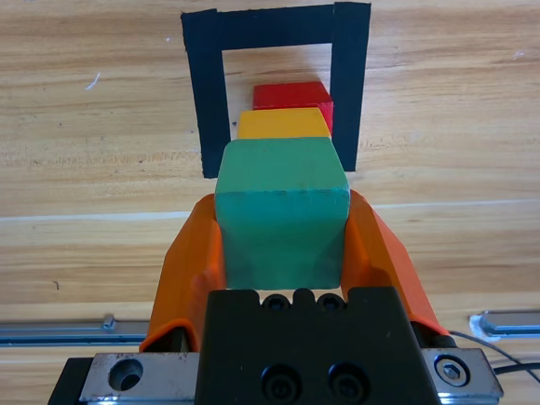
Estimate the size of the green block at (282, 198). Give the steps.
Physical span ≈ 5.3 cm
Endpoints: (281, 139), (284, 287)
Apparent span = √((284 - 281)² + (287 - 139)²) = 148 px
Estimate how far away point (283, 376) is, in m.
0.064
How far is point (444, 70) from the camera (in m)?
0.211
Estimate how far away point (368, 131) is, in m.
0.231
